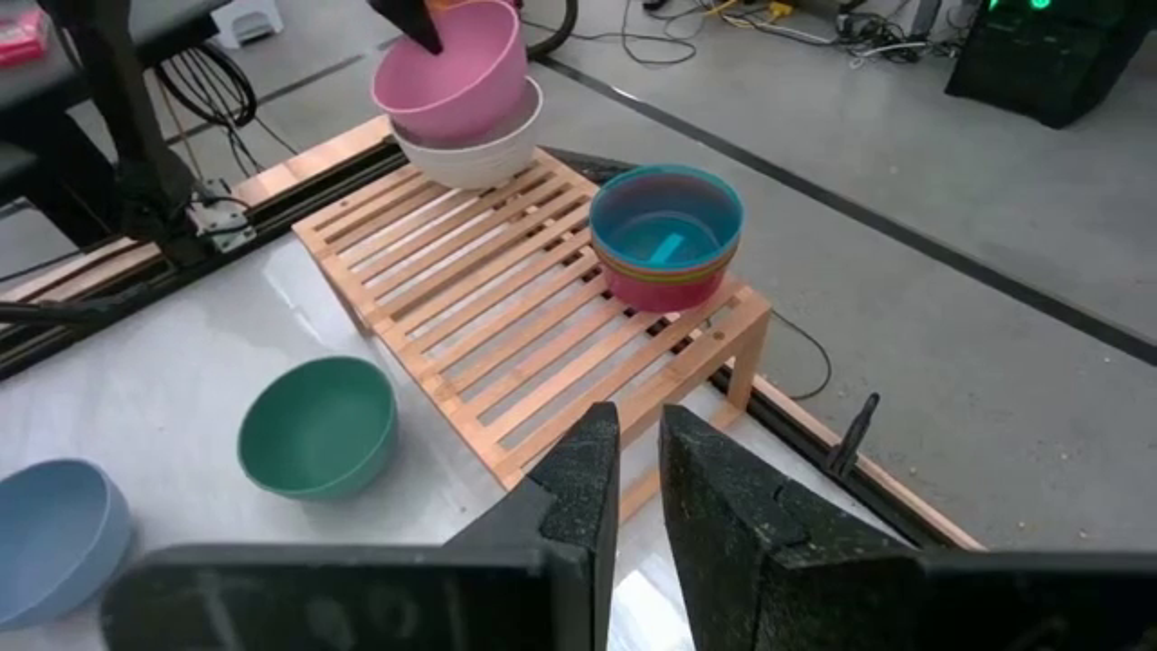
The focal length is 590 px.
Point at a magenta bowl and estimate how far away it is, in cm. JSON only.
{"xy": [648, 297], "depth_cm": 46.6}
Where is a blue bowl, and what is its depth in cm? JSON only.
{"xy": [65, 527], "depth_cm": 58.2}
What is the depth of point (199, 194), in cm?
88.4
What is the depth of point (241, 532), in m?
0.588
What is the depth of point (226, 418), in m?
0.684
